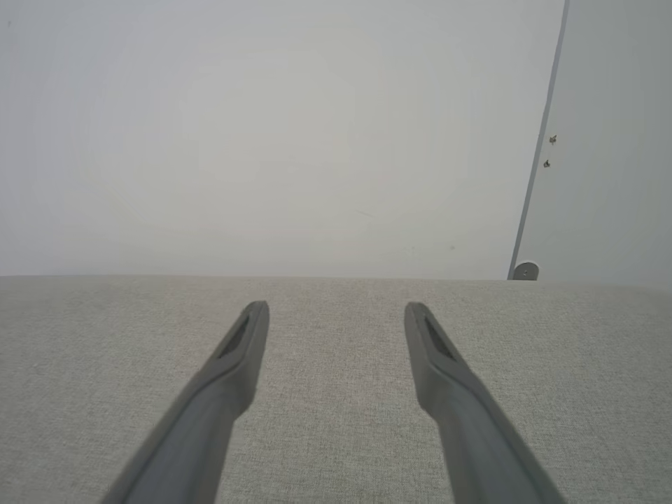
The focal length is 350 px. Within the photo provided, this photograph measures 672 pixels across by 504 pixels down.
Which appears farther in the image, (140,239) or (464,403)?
(140,239)

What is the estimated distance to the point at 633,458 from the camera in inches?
8.35

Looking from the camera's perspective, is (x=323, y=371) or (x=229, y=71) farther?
(x=229, y=71)

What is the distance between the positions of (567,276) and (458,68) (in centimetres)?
41.9

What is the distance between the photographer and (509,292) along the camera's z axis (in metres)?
0.381

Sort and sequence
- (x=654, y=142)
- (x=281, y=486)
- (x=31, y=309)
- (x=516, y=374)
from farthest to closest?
(x=654, y=142), (x=31, y=309), (x=516, y=374), (x=281, y=486)

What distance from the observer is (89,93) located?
1.665 ft

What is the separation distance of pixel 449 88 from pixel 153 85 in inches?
16.64

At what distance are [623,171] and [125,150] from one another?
788 millimetres

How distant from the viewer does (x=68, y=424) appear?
247mm

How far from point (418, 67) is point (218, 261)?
448mm

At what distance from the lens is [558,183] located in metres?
0.553

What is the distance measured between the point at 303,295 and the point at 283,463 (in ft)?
0.641

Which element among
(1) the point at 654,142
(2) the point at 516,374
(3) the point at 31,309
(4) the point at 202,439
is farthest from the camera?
(1) the point at 654,142

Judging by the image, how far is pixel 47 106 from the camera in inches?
20.44

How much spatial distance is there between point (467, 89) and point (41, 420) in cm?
57.4

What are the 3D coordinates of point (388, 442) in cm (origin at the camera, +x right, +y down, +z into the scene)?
(3.4, 12.4, 22.5)

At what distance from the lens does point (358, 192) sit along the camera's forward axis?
21.55 inches

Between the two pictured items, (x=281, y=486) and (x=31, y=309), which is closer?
(x=281, y=486)

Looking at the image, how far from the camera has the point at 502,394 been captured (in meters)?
0.255

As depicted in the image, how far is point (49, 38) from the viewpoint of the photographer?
476 mm

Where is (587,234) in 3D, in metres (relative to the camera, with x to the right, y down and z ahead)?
(0.427, -0.030, 0.585)

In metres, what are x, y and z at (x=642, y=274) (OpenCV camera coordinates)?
(0.545, 0.039, 0.606)
